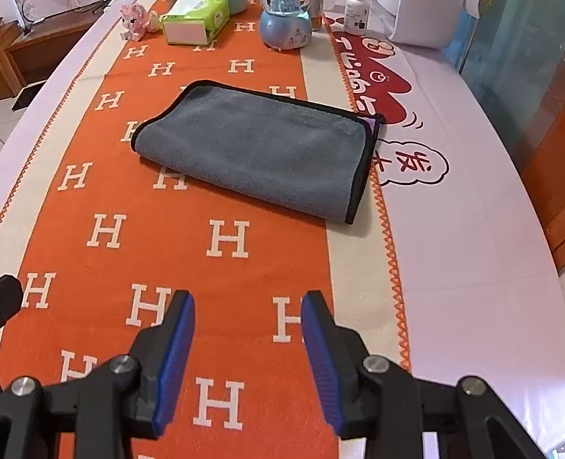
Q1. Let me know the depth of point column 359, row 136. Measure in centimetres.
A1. Roughly 44.1 centimetres from the viewpoint.

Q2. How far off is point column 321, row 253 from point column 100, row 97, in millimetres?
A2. Estimated: 468 millimetres.

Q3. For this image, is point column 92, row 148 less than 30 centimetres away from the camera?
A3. No

